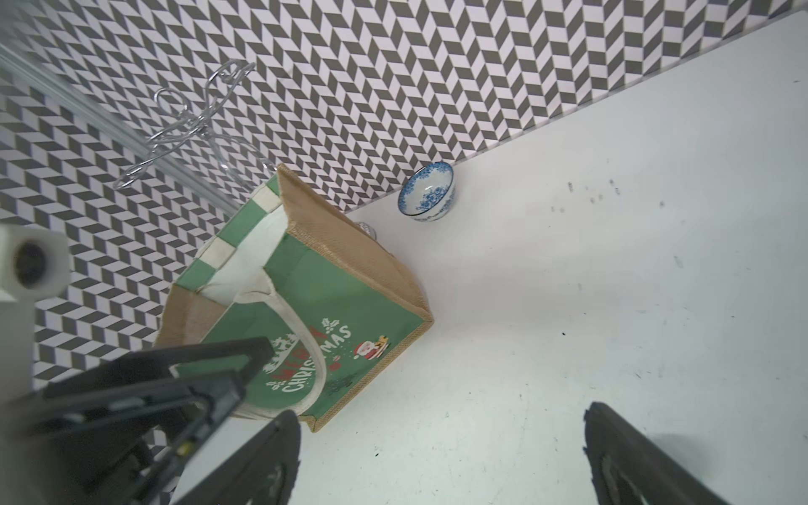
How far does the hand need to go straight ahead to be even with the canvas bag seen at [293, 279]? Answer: Roughly 0.194 m
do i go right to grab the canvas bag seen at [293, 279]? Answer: No
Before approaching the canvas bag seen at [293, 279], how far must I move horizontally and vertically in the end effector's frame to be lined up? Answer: Left by 0.141 m / down by 0.058 m
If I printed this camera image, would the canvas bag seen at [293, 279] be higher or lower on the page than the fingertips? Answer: Higher
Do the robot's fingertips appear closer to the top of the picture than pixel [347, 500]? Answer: Yes
